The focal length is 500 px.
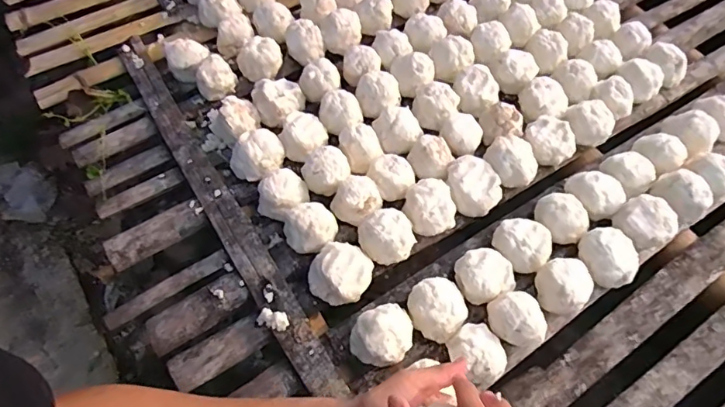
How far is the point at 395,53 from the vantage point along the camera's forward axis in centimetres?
82.8

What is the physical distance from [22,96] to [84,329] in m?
0.815

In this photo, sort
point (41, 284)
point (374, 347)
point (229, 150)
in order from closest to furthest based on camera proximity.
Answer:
1. point (374, 347)
2. point (229, 150)
3. point (41, 284)

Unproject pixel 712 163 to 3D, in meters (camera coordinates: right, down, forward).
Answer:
(0.502, -0.057, 0.726)

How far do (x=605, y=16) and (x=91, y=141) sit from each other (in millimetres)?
895

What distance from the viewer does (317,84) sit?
78.5cm

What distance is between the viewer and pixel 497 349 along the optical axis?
612mm

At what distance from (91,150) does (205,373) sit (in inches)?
15.64

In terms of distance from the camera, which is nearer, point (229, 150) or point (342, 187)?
point (342, 187)

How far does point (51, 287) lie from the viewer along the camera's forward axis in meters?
1.387

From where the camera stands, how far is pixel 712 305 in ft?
2.259

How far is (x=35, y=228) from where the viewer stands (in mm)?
1454

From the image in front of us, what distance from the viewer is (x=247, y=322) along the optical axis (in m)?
0.643

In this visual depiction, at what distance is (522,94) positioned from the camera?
0.814m

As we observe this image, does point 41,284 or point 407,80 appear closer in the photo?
point 407,80

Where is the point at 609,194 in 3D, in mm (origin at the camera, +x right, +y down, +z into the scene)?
(349, -14, 711)

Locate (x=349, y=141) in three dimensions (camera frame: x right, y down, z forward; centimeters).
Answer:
(-2.0, -9.3, 73.8)

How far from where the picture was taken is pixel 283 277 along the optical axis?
0.680 m

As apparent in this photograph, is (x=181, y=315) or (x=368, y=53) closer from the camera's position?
(x=181, y=315)

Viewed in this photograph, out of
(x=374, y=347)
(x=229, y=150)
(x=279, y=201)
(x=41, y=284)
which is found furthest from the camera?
(x=41, y=284)

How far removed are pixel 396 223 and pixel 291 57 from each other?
0.377 meters

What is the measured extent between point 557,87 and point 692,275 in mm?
337

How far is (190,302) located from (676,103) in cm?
85.3
